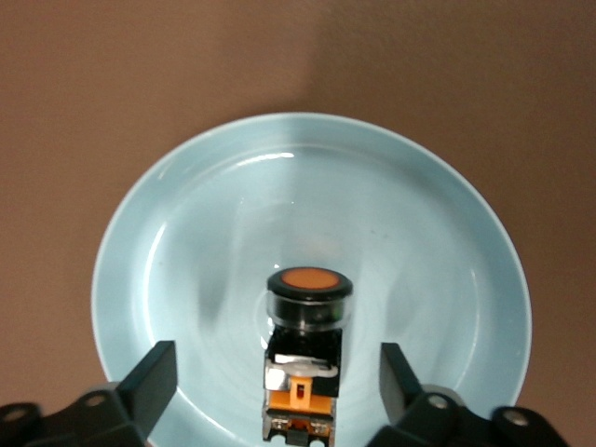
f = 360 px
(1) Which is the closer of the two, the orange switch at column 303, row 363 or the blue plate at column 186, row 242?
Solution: Between the blue plate at column 186, row 242 and the orange switch at column 303, row 363, the nearer to the camera turns out to be the orange switch.
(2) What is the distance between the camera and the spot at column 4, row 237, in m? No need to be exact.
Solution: Relative to the camera, the spot at column 4, row 237 sits at a depth of 0.18 meters.
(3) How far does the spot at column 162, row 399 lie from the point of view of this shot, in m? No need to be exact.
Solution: The z-distance from the camera to the spot at column 162, row 399 is 0.14 meters.
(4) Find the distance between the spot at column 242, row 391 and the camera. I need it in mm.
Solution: From the lens, the spot at column 242, row 391 is about 175 millimeters away.
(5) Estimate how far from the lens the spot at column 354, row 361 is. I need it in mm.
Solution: The spot at column 354, row 361 appears at a camera distance of 166 millimeters.
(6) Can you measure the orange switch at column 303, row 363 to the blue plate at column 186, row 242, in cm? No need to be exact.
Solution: The orange switch at column 303, row 363 and the blue plate at column 186, row 242 sit about 7 centimeters from each other.
